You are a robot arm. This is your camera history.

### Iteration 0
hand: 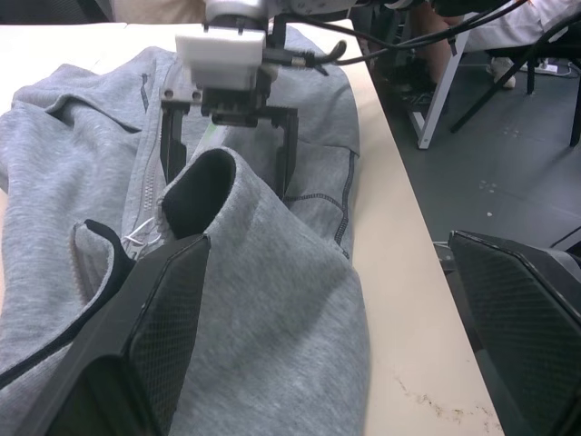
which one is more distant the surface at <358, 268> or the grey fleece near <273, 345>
The surface at <358, 268>.
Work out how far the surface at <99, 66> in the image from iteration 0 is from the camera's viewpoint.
0.496 metres.

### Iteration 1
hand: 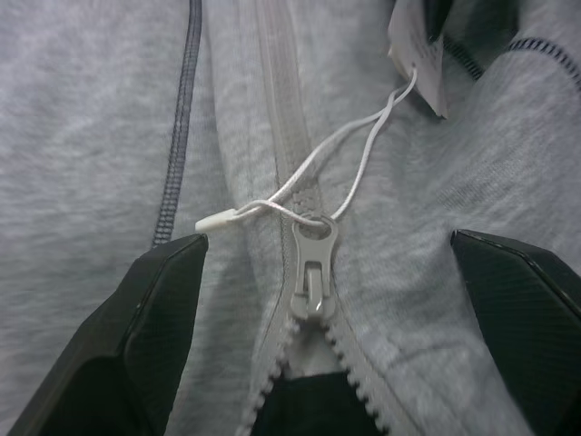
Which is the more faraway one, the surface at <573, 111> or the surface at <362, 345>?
The surface at <573, 111>.
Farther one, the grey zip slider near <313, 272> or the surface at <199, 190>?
The surface at <199, 190>.
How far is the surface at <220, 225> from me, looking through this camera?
0.112 metres.
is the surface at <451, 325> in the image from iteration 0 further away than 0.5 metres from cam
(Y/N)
N.
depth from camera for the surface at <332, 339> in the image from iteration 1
0.084 metres.

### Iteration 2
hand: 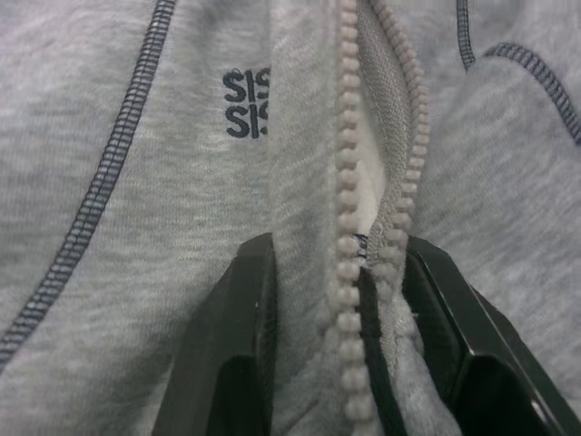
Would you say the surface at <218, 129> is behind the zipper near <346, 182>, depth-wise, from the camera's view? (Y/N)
Y.
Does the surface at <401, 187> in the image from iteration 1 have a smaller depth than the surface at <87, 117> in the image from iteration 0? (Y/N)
Y.
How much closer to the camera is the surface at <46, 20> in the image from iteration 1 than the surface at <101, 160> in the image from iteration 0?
0.149 metres.
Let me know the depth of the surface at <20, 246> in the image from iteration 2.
0.083 metres.
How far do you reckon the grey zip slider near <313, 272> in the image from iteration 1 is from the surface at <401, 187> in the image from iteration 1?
0.043 metres.
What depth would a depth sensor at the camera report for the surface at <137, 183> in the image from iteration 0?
0.288 metres.
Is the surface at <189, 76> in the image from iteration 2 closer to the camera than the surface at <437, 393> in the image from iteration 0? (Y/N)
Y.
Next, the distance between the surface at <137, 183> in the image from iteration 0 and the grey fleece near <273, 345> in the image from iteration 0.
0.189 metres.
